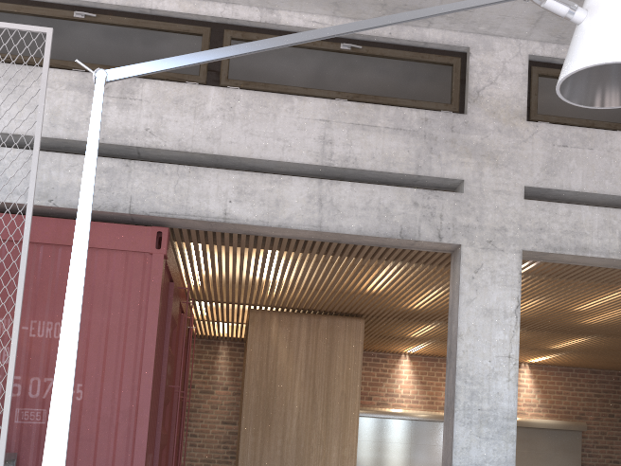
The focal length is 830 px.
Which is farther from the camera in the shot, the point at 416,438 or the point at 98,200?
the point at 416,438

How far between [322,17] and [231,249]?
261 cm

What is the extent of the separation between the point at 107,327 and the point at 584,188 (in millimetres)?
4156

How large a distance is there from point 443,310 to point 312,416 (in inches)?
83.2

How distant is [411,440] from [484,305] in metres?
7.61

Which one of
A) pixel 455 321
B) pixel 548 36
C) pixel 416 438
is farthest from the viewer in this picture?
pixel 416 438

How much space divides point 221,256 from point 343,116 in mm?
1856

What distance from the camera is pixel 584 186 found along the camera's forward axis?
7.16 m

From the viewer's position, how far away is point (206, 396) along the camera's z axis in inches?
555

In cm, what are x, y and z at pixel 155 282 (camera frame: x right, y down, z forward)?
(-124, 40, 671)

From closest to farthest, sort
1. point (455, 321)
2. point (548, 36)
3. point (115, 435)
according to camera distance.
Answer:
point (115, 435), point (455, 321), point (548, 36)

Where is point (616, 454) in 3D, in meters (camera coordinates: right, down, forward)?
(5.56, 3.99, 14.53)

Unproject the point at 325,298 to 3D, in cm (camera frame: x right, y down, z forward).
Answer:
(17, 78, 980)

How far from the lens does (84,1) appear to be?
7146 mm

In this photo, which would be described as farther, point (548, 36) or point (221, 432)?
point (221, 432)

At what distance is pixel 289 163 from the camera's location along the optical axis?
7.00m

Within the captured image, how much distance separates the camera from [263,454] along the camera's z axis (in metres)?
10.1

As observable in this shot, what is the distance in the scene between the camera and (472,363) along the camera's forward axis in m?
6.69

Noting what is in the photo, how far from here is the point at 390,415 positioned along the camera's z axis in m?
13.7

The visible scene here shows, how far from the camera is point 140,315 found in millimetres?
6654

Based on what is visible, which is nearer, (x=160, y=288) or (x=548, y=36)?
(x=160, y=288)

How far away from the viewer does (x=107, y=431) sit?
6399 mm

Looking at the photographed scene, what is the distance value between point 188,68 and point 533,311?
16.3 ft
